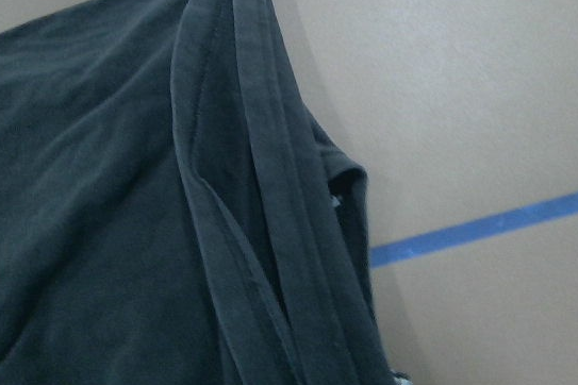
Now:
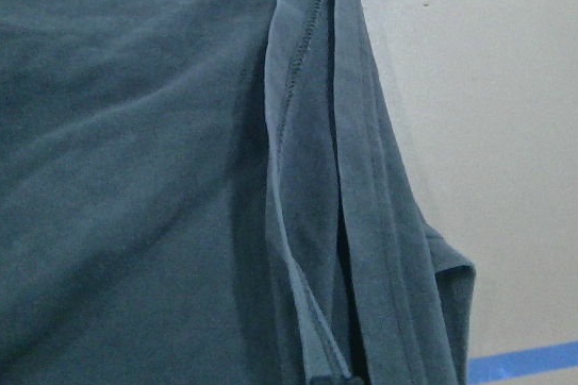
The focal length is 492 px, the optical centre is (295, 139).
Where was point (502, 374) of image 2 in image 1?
[410, 254]
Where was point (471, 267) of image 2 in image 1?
[360, 169]
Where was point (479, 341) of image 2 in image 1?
[388, 230]
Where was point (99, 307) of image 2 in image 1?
[93, 245]
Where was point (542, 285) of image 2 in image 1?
[446, 177]
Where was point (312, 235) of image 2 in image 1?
[229, 170]
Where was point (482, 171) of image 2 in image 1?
[387, 95]
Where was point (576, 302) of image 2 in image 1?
[480, 185]
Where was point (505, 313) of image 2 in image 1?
[410, 205]
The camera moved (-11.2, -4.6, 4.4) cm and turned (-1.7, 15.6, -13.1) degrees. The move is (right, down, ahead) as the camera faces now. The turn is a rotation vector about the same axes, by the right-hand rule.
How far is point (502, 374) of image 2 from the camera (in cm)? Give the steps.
Match in image 1: (410, 254)
Lens distortion: small
Without the rotation = (410, 254) rotated by (1.7, -15.6, 13.1) degrees = (248, 244)
Parallax in x = 248 - 502 = -254 px
Pixels from centre = 248 - 295 = -47 px
Depth = (focal length · move right - pixels from centre · move ahead) / parallax = (492 · (-11.2) - (-47) · 4.4) / (-254) = (-5510.4 - (-206.8)) / (-254) = -5303.6 / (-254) = 20.9 cm
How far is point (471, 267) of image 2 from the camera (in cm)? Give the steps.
Match in image 1: (360, 169)
Lens distortion: small
Without the rotation = (360, 169) rotated by (1.7, -15.6, 13.1) degrees = (220, 153)
Parallax in x = 220 - 471 = -251 px
Pixels from centre = 220 - 295 = -75 px
Depth = (focal length · move right - pixels from centre · move ahead) / parallax = (492 · (-11.2) - (-75) · 4.4) / (-251) = (-5510.4 - (-330)) / (-251) = -5180.4 / (-251) = 20.6 cm
